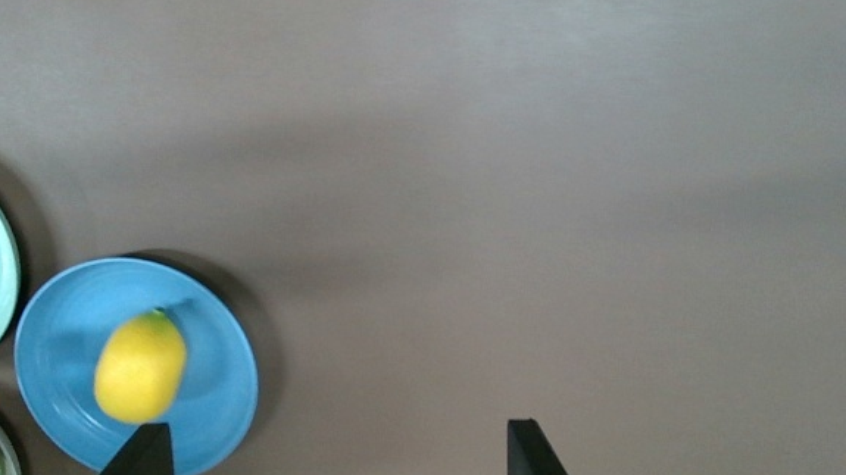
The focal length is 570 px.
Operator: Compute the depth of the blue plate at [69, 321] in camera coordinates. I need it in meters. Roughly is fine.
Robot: 0.46 m.
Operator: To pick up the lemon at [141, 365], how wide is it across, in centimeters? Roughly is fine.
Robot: 6 cm.
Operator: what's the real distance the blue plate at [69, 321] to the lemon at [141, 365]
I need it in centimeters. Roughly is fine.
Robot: 10 cm.
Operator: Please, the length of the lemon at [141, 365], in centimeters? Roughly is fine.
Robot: 9 cm.
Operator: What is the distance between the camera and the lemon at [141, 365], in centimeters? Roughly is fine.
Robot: 41 cm.
